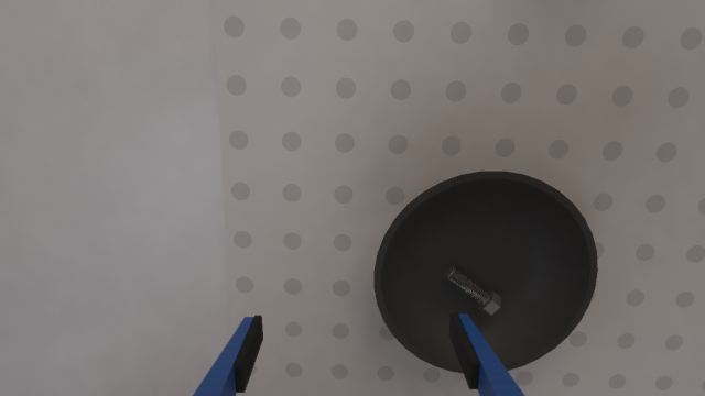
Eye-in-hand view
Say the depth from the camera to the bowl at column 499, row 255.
200 millimetres or so.
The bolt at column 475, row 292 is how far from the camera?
Around 197 millimetres.
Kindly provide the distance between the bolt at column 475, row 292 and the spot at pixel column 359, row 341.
roughly 62 millimetres
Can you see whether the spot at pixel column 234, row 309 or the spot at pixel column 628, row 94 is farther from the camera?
The spot at pixel column 234, row 309, by depth.
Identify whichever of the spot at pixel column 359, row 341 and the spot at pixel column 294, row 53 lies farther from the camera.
The spot at pixel column 359, row 341, I'd say.
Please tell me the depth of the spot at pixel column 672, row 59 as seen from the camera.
The camera is 181 millimetres from the spot at pixel column 672, row 59.
